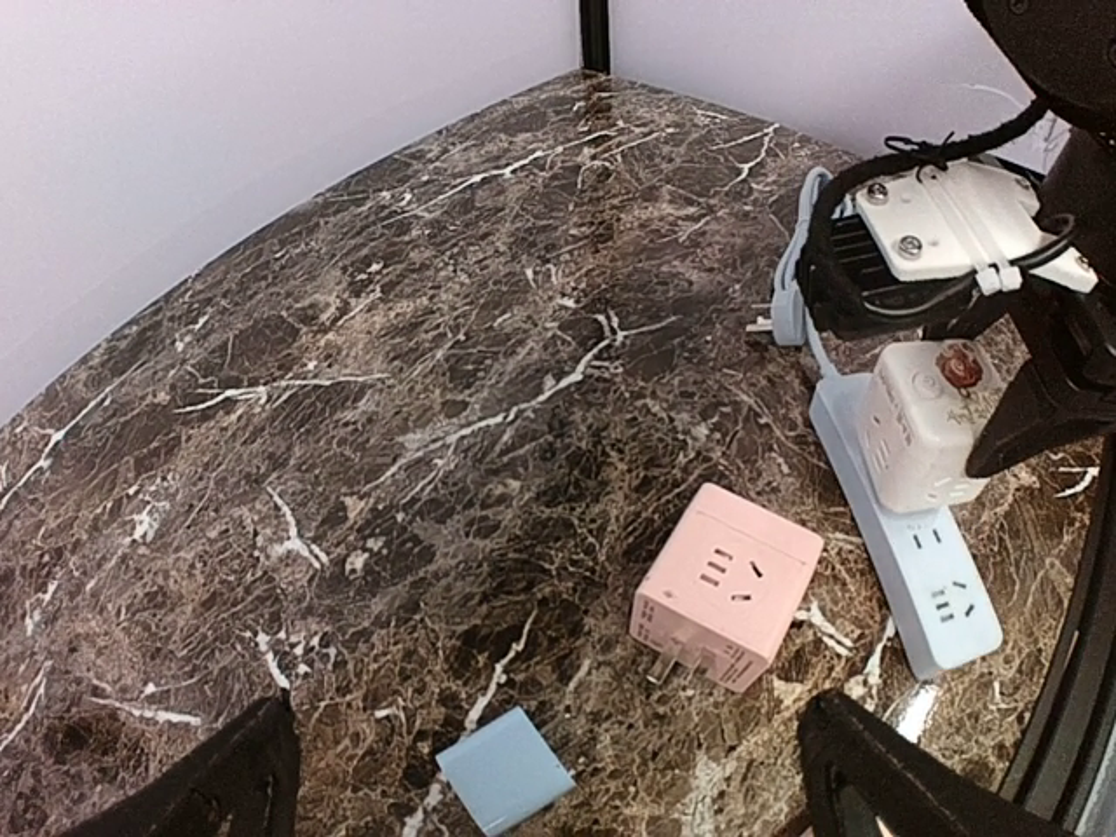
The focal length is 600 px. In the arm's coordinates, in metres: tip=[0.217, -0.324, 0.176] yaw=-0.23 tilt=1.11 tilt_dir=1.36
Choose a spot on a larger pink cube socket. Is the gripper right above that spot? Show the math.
Larger pink cube socket: pixel (724, 585)
Going straight down, the gripper lands at: (578, 796)
Offset right in the image ≈ 0.059 m
Offset up in the image ≈ 0.071 m
Image right, in the arm's axes = (cos(yaw), sin(yaw)) = (cos(-0.23), sin(-0.23)) = (0.974, -0.228)
Image up, in the arm's axes = (-sin(yaw), cos(yaw)) = (0.228, 0.974)
Move = offset right * image right + offset up * image up = 0.059 * (0.974, -0.228) + 0.071 * (0.228, 0.974) = (0.074, 0.056) m
New position = tip + move = (0.217, -0.324) + (0.074, 0.056) = (0.291, -0.268) m
Distance to move = sqrt(0.074^2 + 0.056^2) = 0.093 m
Lined up (within 0.02 m)? 0.093 >= 0.02, so no
